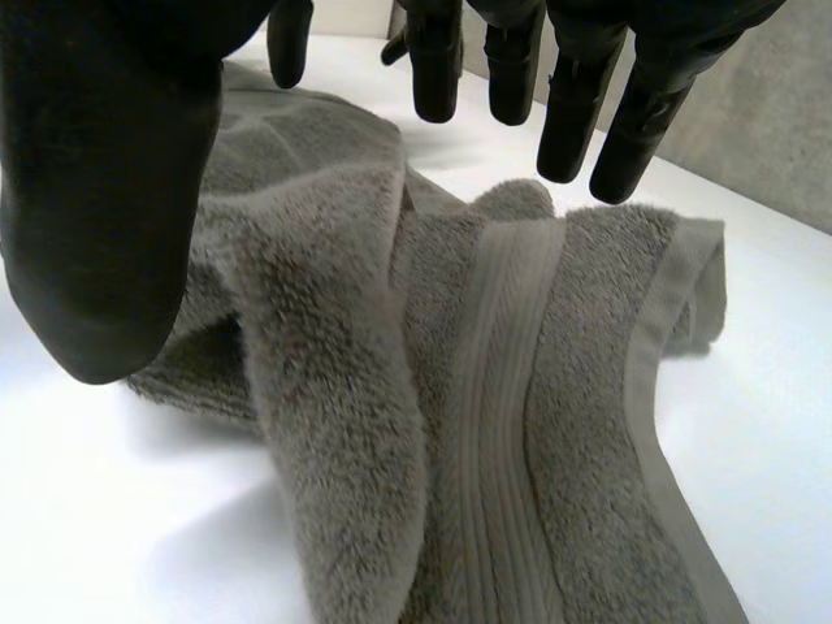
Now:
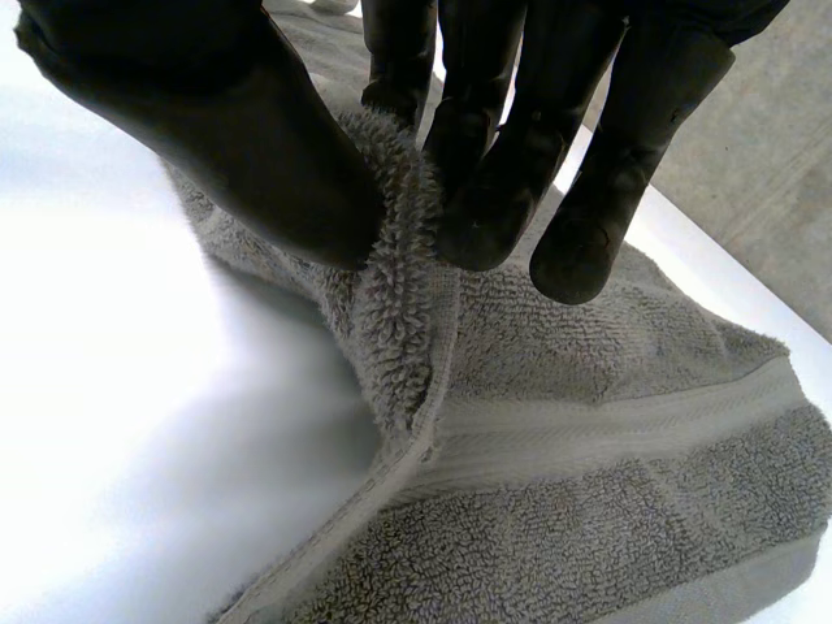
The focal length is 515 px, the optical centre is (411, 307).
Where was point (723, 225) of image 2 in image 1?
[673, 145]
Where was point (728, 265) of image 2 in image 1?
[690, 181]
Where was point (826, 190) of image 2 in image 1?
[756, 85]
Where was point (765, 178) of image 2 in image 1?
[698, 90]
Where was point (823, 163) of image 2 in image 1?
[746, 61]
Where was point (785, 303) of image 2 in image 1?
[753, 199]
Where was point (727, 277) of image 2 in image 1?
[693, 193]
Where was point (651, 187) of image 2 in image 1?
[596, 130]
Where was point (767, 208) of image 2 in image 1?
[709, 117]
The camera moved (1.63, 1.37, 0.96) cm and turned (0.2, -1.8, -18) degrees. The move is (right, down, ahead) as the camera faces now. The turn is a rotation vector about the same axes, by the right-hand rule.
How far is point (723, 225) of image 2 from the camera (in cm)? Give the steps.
Match in image 1: (673, 145)
Lens distortion: small
Corrected for the turn = (673, 145) rotated by (-0.2, 1.8, 18) degrees = (731, 237)
Parallax in y = 237 - 225 = 12 px
Pixels from centre = 237 - 307 = -70 px
Depth = (focal length * move down - pixels from centre * move ahead) / parallax = (515 * 1.37 - (-70) * 0.96) / 12 = (705.55 - (-67.2)) / 12 = 772.75 / 12 = 64.4 cm
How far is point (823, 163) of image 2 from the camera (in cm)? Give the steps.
Match in image 1: (746, 61)
Lens distortion: small
Corrected for the turn = (746, 61) rotated by (-0.2, 1.8, 18) degrees = (830, 178)
Parallax in y = 178 - 163 = 15 px
Pixels from centre = 178 - 307 = -129 px
Depth = (focal length * move down - pixels from centre * move ahead) / parallax = (515 * 1.37 - (-129) * 0.96) / 15 = (705.55 - (-123.84)) / 15 = 829.39 / 15 = 55.3 cm
